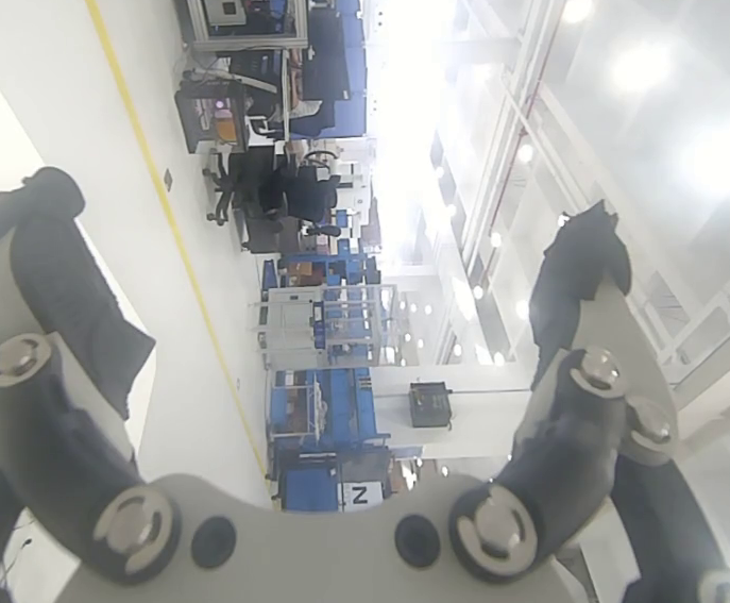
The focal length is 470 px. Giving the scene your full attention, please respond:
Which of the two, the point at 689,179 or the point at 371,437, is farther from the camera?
the point at 371,437

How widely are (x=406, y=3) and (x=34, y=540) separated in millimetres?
7342

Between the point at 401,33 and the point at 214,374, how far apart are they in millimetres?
5376

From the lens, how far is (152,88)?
246.8 cm

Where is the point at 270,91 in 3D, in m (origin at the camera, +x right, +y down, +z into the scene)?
(-0.707, -1.568, 3.219)

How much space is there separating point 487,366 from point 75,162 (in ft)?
22.637

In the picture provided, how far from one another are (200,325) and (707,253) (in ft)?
17.205

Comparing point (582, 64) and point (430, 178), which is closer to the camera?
point (582, 64)

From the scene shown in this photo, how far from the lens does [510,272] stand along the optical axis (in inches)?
322.05

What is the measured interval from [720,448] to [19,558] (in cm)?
638.1

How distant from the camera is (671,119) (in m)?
5.158

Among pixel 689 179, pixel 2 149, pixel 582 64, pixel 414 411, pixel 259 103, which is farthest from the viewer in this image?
pixel 414 411

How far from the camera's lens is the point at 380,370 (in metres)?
7.542

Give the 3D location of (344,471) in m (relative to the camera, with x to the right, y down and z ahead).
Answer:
(-0.320, 2.138, 6.971)

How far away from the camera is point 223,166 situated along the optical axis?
3.877 m

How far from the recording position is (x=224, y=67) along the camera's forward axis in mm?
3158

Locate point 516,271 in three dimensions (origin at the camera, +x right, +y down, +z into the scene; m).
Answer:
(2.464, -0.609, 8.071)

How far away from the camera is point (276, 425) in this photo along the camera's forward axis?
22.389ft

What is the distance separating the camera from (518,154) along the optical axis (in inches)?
291.88

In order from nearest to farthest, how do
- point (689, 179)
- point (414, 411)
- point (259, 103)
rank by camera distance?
point (259, 103), point (689, 179), point (414, 411)

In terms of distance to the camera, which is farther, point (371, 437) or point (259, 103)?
point (371, 437)

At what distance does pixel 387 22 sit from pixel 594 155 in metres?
3.400

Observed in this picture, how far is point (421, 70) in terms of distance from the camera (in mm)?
6725
